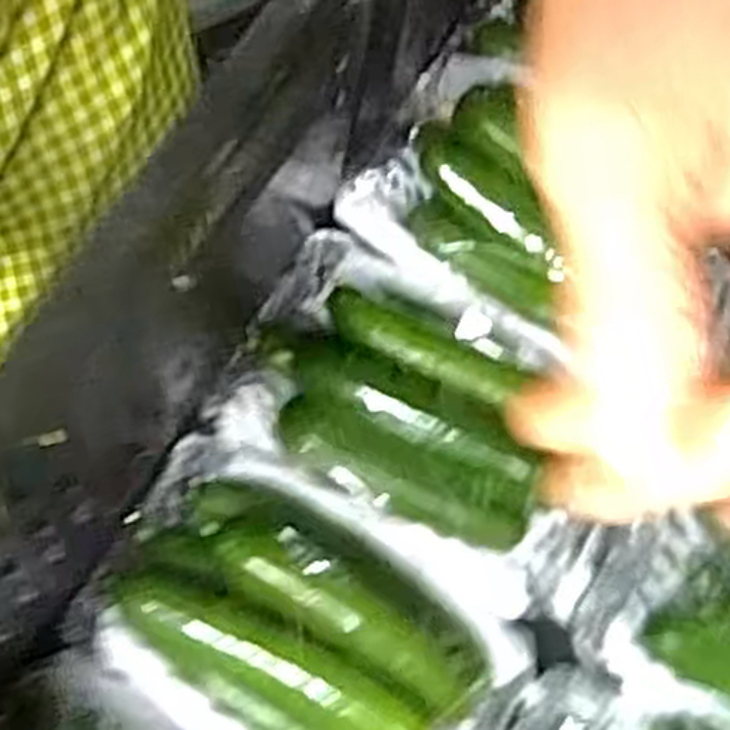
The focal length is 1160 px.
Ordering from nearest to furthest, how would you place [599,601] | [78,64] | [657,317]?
[657,317]
[78,64]
[599,601]

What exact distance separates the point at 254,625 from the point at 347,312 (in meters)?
0.138

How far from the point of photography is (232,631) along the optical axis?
1.447 feet

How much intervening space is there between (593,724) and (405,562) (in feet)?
0.337

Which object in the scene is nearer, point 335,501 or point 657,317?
point 657,317

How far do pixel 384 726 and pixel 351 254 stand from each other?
216 mm

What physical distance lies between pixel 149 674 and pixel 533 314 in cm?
23.1

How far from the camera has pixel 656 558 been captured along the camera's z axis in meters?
0.518

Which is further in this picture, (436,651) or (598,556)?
(598,556)

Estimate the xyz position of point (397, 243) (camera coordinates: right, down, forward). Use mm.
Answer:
(14, -56, 541)

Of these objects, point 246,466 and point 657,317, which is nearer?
point 657,317

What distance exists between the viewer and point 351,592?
1.498 feet

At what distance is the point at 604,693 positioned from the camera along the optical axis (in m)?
0.488

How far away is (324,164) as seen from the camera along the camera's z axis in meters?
0.547

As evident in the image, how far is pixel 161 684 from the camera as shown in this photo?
0.454 m

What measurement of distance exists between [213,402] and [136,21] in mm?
169

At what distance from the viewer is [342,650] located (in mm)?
447

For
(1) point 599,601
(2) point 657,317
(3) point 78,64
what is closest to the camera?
(2) point 657,317

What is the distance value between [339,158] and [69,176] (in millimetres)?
131

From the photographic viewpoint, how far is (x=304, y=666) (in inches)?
17.29

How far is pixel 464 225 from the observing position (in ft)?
1.715

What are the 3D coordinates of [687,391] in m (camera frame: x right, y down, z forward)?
(0.056, 0.005, 0.207)

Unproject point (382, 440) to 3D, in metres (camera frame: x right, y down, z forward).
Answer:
(0.007, 0.031, 0.479)
